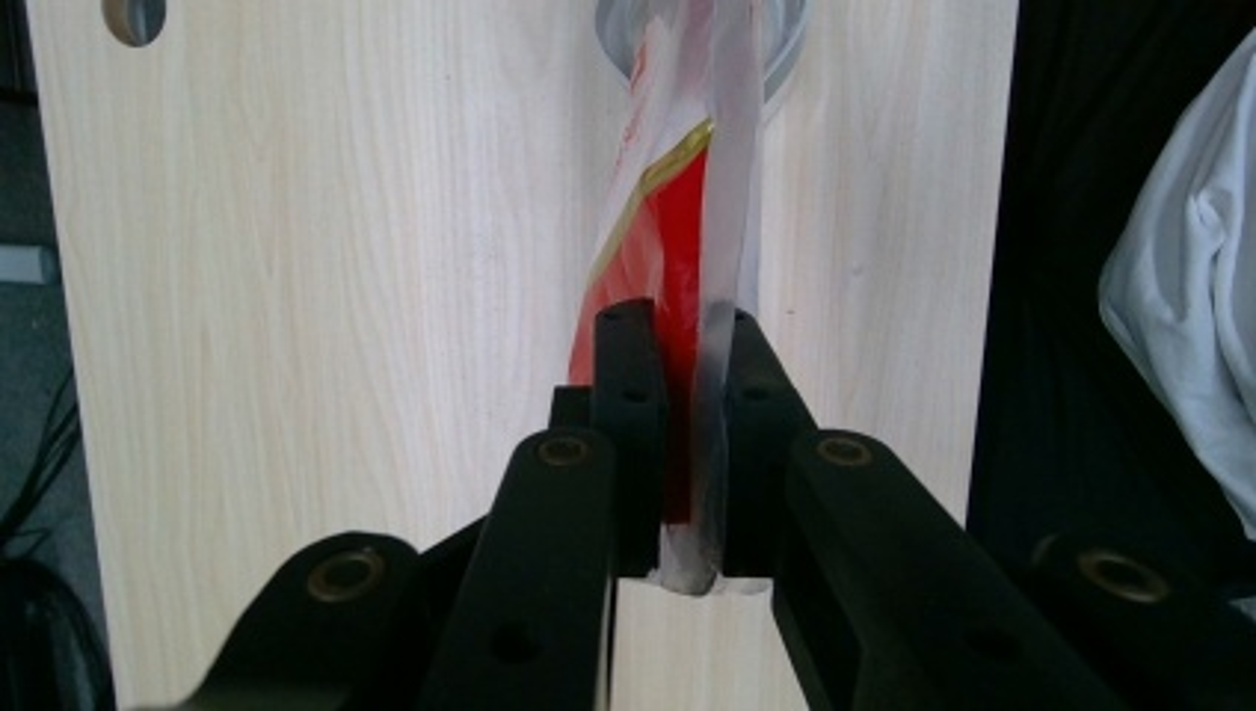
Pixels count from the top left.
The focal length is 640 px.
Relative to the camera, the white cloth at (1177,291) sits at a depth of 0.331 meters.
